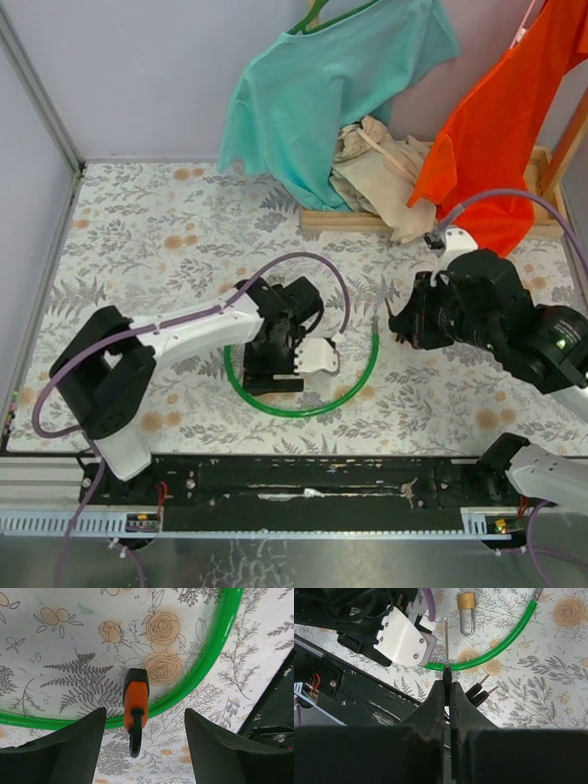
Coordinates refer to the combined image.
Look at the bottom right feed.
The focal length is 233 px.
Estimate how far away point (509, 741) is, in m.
0.033
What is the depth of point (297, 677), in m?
0.496
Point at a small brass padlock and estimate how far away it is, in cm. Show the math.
Pixel: (466, 602)
Edge pixels: (466, 593), (466, 636)
Size in pixels = 636 - 593 = 43 px
True size ≈ 7.3 cm
Depth = focal length × true size / size in pixels = 233 × 7.3 / 43 = 39.6 cm
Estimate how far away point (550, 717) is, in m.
0.358
